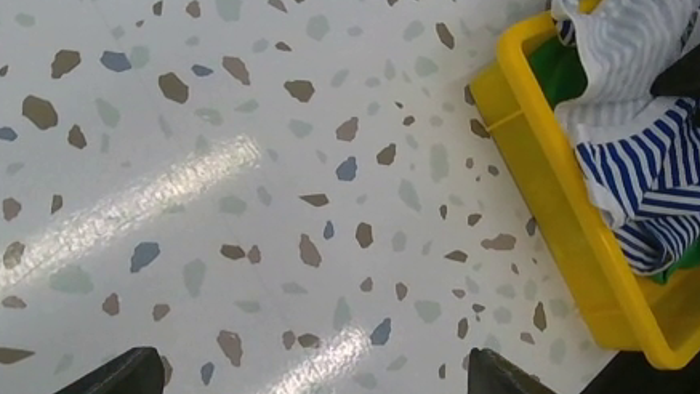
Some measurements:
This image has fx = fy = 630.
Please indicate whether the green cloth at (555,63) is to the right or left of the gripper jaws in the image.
Right.
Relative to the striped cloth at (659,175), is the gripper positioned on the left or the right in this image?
Left.
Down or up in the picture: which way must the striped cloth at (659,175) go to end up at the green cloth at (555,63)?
Up.
